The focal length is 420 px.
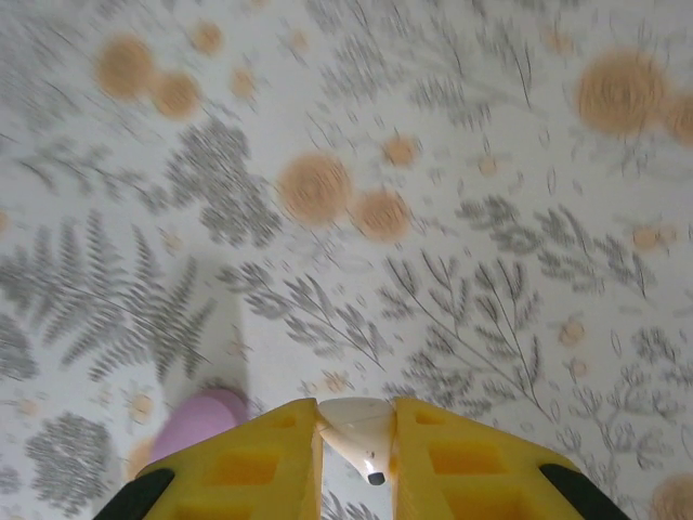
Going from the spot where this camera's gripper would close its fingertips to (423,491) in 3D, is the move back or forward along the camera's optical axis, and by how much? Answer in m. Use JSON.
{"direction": "back", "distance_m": 0.035}

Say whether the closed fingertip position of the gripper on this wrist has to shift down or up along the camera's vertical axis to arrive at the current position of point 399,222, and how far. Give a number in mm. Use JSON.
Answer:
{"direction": "up", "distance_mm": 56}

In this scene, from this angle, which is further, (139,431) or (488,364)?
(139,431)

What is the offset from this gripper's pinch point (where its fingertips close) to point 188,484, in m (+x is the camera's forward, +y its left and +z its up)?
(-0.033, 0.024, 0.003)

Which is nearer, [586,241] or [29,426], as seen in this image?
[586,241]

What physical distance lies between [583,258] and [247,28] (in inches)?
9.26

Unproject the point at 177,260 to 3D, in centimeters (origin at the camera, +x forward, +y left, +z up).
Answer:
(25.6, 10.5, -0.1)

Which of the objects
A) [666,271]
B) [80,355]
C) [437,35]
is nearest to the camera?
[666,271]

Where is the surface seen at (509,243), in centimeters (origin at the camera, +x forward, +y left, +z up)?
(23.0, -8.7, 0.9)

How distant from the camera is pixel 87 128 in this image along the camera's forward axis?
0.27 metres

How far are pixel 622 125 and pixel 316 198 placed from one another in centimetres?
17.0

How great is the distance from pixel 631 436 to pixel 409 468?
0.707 ft

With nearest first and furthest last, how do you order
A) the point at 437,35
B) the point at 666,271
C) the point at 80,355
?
the point at 666,271, the point at 437,35, the point at 80,355

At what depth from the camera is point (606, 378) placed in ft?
0.72

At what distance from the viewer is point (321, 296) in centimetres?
24.3

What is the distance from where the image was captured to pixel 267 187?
0.25 meters

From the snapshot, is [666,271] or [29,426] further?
[29,426]

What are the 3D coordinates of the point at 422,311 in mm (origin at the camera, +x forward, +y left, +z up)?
(235, -41, -29)

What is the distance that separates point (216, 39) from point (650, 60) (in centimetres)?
24.6

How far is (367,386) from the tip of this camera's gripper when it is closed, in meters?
0.15

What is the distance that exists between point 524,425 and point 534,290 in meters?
0.07

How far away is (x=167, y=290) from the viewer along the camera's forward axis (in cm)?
25.6

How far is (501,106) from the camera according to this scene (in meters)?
0.23

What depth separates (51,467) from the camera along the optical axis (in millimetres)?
263

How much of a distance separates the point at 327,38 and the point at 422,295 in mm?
160

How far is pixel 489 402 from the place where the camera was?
228mm

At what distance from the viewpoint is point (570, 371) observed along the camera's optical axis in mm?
223
